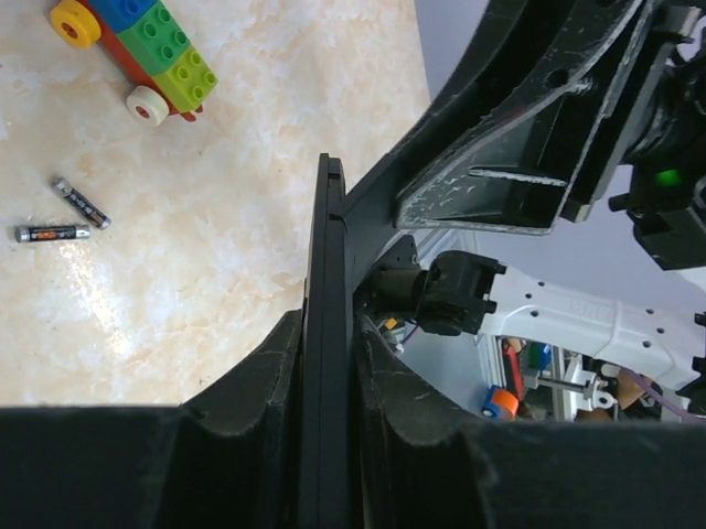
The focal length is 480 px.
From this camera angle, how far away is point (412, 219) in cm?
18.6

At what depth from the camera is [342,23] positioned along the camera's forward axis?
1.729 feet

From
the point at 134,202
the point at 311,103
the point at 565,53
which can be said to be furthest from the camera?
the point at 311,103

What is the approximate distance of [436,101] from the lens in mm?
202

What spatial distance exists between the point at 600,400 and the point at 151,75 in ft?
4.150

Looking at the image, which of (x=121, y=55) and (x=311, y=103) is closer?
(x=121, y=55)

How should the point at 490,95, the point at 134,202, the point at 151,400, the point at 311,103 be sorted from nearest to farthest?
the point at 490,95 < the point at 134,202 < the point at 151,400 < the point at 311,103

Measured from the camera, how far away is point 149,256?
355 millimetres

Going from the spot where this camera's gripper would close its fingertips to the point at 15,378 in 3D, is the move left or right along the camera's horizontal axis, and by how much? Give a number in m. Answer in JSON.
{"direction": "left", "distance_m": 0.202}

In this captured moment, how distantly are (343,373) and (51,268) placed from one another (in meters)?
0.281

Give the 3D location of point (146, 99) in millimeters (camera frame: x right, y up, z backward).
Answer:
(-143, 114, -320)

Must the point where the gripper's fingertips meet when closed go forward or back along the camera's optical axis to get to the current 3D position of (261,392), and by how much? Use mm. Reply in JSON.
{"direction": "back", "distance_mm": 64}

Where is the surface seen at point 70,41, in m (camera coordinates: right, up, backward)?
(-0.181, 0.143, -0.292)

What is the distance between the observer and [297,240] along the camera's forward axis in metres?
0.490

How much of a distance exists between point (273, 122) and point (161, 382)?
25.5 centimetres

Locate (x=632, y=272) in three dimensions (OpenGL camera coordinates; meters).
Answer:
(0.415, -0.012, -0.730)

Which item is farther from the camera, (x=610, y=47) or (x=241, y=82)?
(x=241, y=82)

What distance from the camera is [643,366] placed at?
1.536 ft

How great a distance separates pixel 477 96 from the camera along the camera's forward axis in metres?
0.201

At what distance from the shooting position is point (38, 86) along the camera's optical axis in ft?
0.930

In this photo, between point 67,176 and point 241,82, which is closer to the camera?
point 67,176

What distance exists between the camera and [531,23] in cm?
20.3

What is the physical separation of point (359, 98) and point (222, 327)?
31.6cm

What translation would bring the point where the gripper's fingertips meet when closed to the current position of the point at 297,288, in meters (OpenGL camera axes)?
(-0.050, -0.005, -0.346)

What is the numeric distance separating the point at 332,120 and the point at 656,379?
0.416 m

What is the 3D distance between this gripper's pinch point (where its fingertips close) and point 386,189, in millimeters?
60

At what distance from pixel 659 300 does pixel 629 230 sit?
11.5 centimetres
